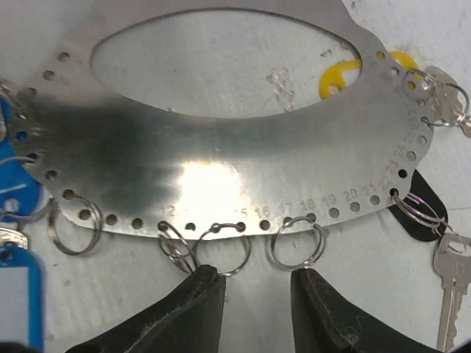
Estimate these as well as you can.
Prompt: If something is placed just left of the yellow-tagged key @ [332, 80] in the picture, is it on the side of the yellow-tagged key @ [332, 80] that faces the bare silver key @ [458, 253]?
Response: no

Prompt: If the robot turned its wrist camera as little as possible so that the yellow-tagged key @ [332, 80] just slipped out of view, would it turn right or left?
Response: left

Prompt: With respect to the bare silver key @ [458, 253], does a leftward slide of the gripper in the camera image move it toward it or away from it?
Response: away from it

